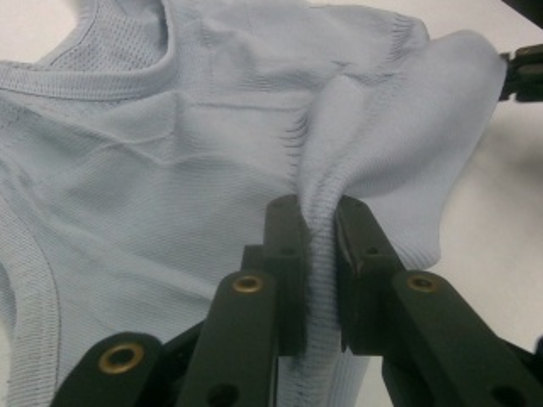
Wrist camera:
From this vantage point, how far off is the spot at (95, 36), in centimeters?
~22.1 cm
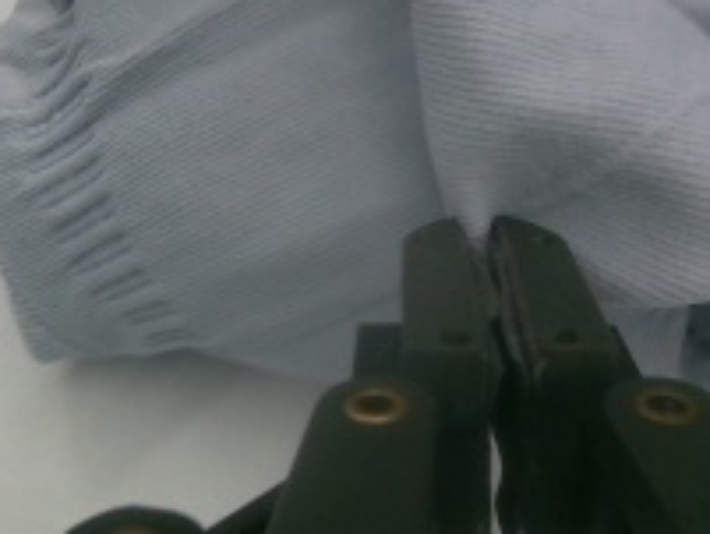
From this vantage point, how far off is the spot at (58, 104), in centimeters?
~13.7 cm
